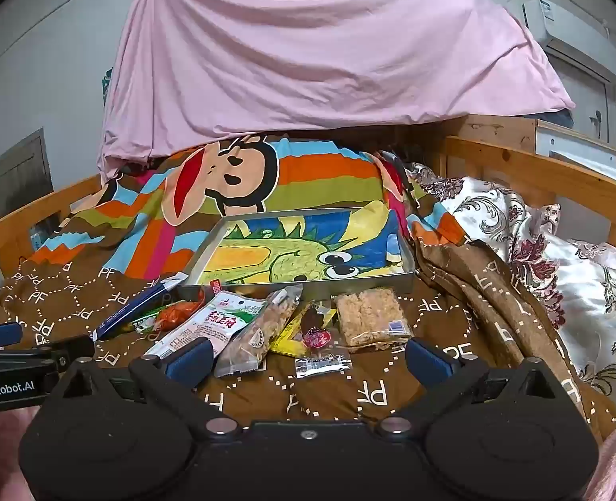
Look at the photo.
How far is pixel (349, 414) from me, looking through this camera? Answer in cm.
22.8
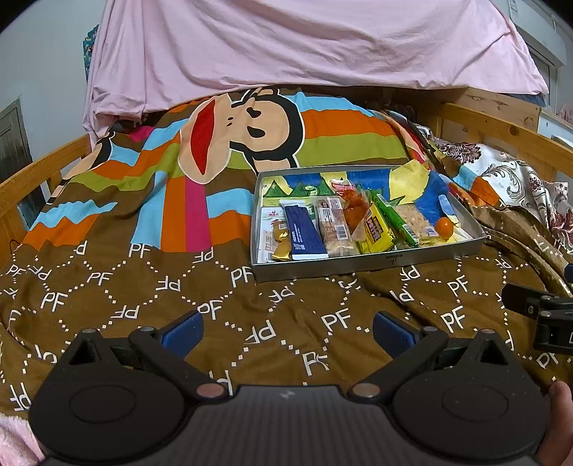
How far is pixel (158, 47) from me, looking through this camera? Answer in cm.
60.3
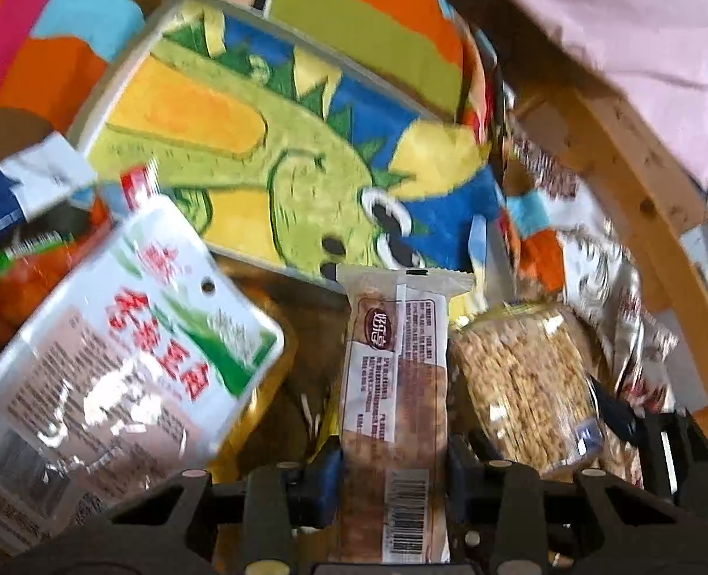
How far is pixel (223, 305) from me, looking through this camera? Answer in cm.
19.2
